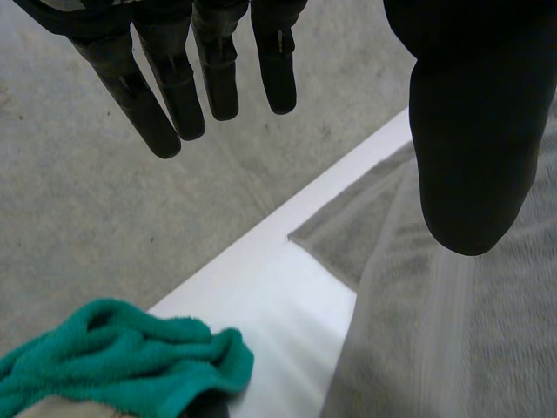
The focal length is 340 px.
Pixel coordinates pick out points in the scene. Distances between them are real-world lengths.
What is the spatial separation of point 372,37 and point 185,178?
515 millimetres

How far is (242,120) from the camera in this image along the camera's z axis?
0.666m

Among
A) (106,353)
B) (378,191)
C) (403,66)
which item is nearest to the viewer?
(106,353)

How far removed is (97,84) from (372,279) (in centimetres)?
54.4

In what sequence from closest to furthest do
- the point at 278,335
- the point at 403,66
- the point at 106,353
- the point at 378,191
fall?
the point at 106,353 < the point at 278,335 < the point at 378,191 < the point at 403,66

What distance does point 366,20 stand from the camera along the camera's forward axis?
742 mm

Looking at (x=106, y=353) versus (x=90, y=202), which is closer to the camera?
(x=106, y=353)

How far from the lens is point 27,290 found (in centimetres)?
58.0

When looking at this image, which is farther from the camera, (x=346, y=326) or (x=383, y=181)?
(x=383, y=181)

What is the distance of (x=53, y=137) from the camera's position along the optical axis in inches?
22.32

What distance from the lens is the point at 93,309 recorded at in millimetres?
273

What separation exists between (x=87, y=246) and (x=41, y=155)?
17.1 cm

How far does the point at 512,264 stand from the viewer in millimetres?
259

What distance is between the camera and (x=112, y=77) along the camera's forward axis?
0.315 feet

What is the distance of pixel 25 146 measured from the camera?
1.811ft

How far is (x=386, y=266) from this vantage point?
348 mm

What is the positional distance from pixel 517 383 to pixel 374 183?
1.287ft

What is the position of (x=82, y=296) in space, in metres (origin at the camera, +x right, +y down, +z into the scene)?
(-0.357, 0.153, 0.614)

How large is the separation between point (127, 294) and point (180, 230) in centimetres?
15.5

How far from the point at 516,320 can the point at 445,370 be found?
5.7 centimetres

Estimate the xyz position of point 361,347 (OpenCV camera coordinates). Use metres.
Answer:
(0.067, 0.110, 0.277)

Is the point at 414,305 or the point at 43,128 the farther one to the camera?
the point at 43,128

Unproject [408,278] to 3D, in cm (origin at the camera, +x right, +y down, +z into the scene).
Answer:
(11.8, 6.1, 31.1)
